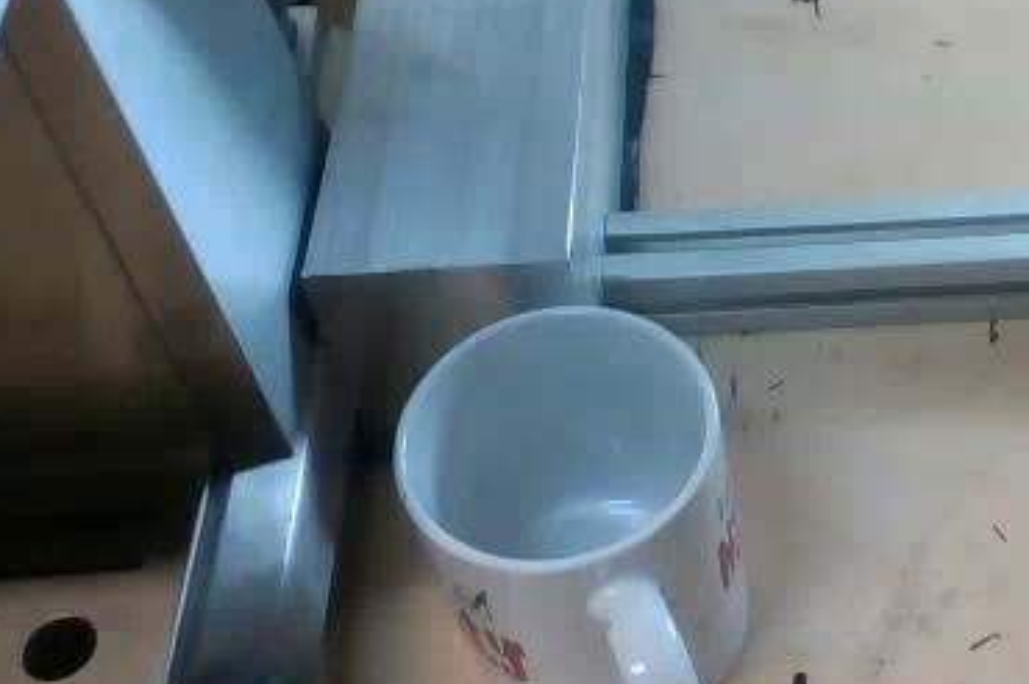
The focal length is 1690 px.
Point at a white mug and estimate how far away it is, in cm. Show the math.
Position in the image: (571, 529)
Edges: (448, 591), (737, 546)
Size in pixels = √((737 - 448)² + (591 - 546)²) = 292 px
Physical size ≈ 7.5 cm
Depth = focal length · physical size / size in pixels = 1690 · 7.5 / 292 = 43.4 cm
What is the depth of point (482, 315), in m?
0.49
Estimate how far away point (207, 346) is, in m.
0.44
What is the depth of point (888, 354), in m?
0.55
